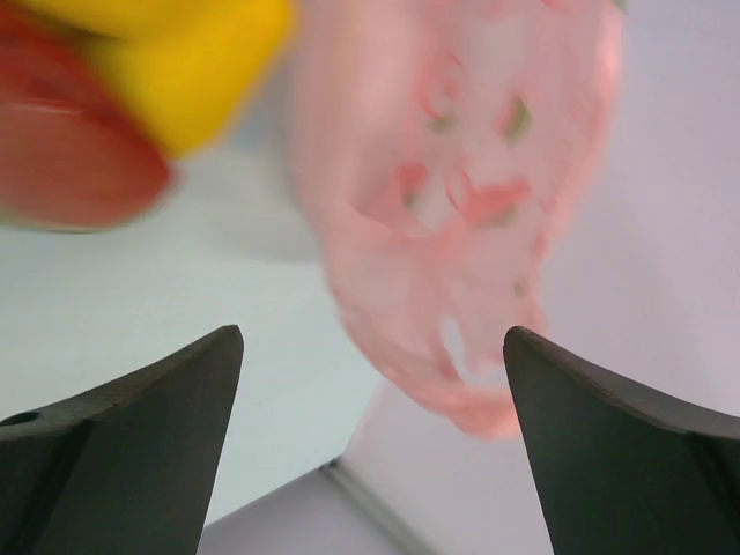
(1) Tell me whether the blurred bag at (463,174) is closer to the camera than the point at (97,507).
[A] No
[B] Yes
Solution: A
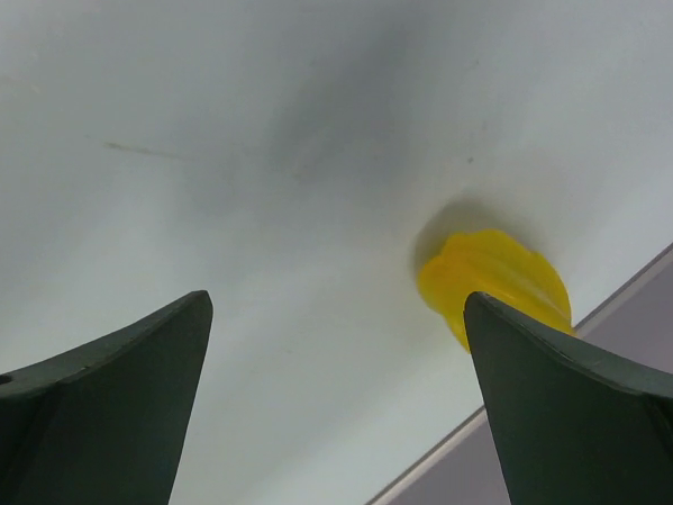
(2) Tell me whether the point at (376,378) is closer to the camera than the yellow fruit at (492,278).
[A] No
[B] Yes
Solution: A
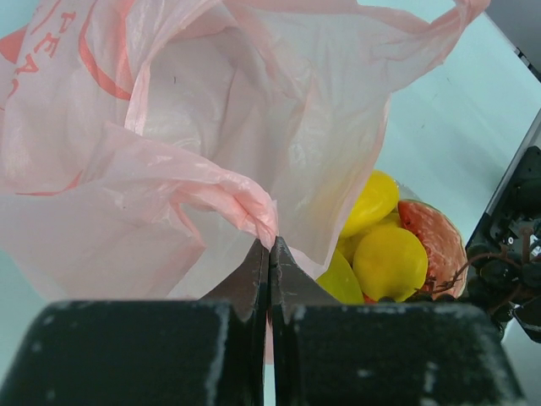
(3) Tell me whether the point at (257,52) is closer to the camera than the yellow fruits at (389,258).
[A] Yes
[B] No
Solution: B
